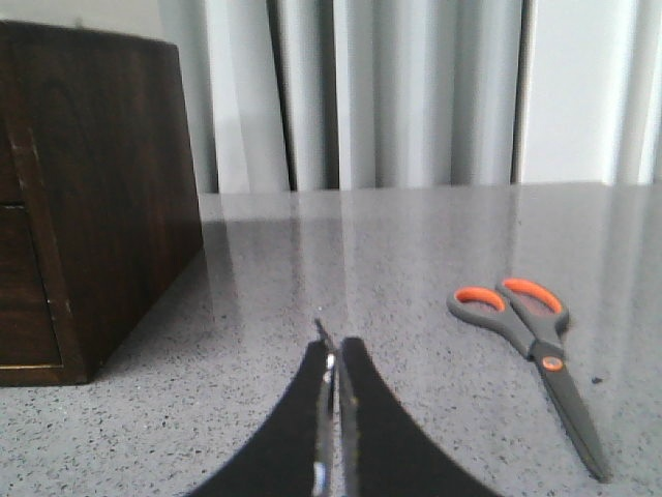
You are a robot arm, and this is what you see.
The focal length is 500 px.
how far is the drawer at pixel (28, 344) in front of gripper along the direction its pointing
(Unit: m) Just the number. 0.164
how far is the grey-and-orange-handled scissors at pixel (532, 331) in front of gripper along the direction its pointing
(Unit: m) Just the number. 0.187
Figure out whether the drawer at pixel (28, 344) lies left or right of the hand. left
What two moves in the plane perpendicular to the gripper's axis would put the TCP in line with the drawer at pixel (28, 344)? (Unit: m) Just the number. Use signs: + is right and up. -0.179, -0.094
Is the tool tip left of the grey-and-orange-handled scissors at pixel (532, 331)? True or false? true
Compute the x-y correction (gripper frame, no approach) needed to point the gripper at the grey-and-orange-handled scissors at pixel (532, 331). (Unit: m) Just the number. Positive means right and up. 0.130, -0.102
